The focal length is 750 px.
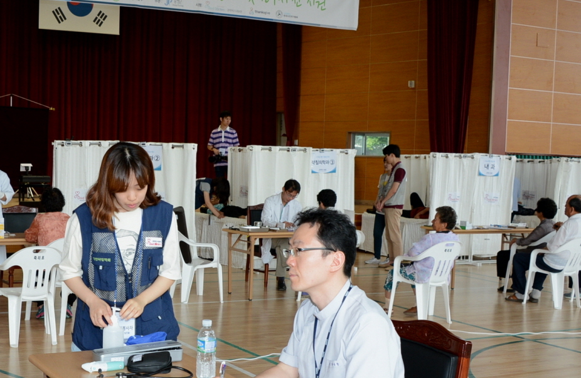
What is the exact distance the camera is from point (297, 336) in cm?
247

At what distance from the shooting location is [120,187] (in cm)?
279

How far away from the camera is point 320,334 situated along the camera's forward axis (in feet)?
7.69

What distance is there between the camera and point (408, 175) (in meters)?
12.4

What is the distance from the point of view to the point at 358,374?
2116 millimetres

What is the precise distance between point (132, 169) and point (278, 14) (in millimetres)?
7749

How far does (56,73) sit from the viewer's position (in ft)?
52.8

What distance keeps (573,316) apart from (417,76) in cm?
787

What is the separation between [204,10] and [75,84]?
7.50 m

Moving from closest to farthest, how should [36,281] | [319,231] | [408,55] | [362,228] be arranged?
[319,231] < [36,281] < [362,228] < [408,55]

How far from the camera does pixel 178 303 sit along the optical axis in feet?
24.5

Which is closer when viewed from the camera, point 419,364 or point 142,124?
point 419,364

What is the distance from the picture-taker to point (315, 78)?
17.0 m

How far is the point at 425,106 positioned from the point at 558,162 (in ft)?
9.62

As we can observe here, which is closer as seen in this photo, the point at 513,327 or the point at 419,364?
the point at 419,364

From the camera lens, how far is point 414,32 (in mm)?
15004

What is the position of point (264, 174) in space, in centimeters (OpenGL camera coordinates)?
(-35, 19, -1012)

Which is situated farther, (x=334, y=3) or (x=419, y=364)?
(x=334, y=3)

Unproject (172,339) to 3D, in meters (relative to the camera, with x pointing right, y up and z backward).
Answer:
(-0.48, -0.61, -3.00)

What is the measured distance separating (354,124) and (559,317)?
8.83 meters

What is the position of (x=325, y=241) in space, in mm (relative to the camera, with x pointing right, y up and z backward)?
(104, -158, -2292)

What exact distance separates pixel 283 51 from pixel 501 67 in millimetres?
5585

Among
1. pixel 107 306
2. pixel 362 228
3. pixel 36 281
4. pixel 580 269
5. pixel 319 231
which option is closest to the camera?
pixel 319 231
